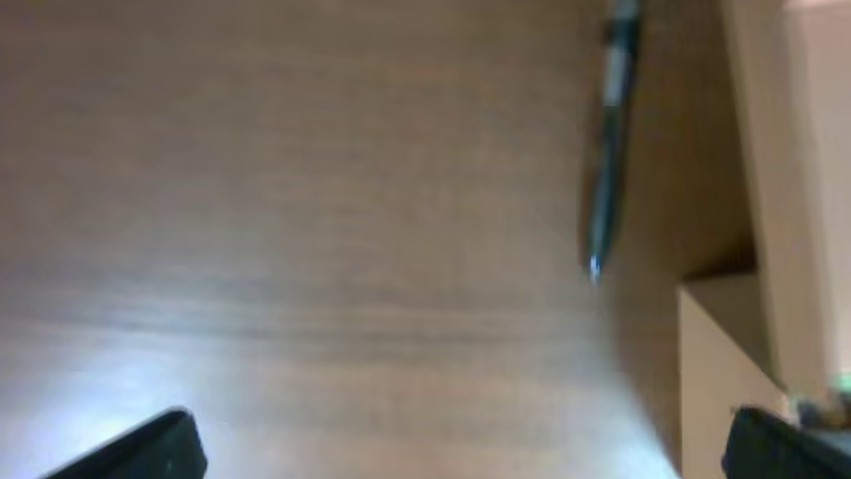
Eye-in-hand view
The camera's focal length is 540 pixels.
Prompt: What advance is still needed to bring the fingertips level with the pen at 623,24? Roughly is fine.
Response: Around 0.18 m

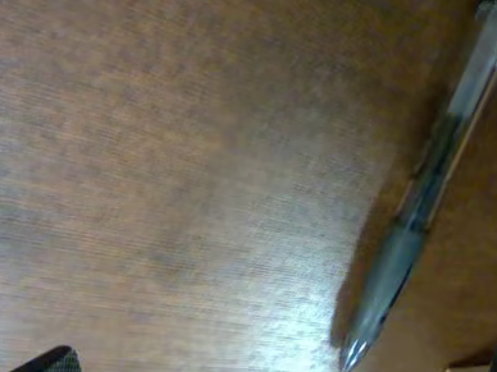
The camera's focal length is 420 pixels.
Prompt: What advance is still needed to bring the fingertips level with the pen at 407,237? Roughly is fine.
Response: Around 0.03 m

